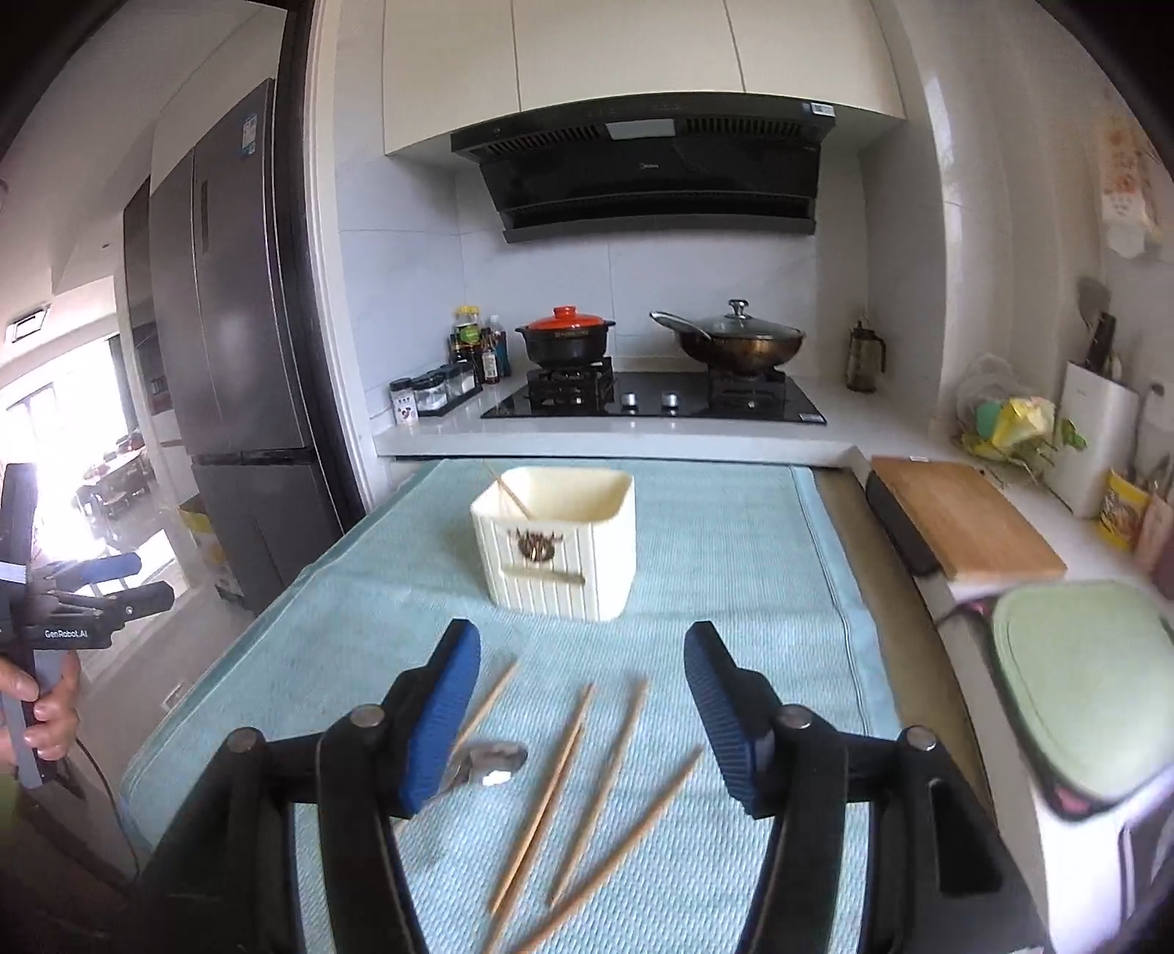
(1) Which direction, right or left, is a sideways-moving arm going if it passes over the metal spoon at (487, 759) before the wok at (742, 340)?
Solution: Right.
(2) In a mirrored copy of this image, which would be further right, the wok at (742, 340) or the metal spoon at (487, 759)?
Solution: The metal spoon.
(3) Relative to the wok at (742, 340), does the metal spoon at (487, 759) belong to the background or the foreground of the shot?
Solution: The foreground.
